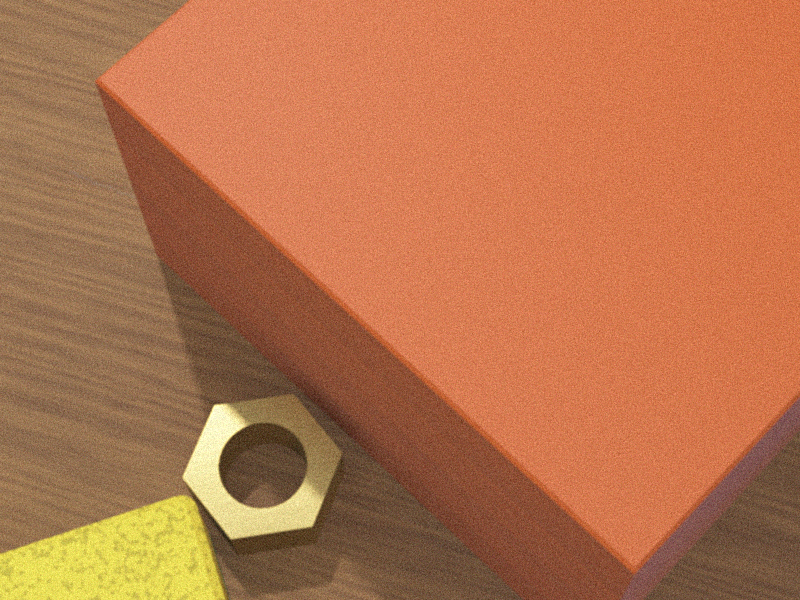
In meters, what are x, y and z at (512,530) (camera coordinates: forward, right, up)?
(0.353, 0.023, -0.048)

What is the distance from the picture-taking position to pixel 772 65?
0.344m

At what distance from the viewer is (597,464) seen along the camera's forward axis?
313 millimetres

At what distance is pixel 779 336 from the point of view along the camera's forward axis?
0.322 metres

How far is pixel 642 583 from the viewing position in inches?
13.61

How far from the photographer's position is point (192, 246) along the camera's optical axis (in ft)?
1.273

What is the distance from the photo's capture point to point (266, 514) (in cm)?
38.6

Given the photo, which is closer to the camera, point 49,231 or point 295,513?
point 295,513

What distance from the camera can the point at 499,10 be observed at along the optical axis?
13.74 inches

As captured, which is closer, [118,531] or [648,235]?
[648,235]

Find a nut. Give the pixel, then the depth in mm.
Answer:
(249,432), 399 mm

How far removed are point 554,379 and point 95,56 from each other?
188 millimetres

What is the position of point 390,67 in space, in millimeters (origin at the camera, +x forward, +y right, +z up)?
(344, -2, 47)

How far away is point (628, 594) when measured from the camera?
0.335 meters

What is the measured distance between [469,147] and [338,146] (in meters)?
0.026

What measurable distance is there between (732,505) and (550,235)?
108 millimetres

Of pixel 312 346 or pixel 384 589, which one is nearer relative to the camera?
pixel 312 346
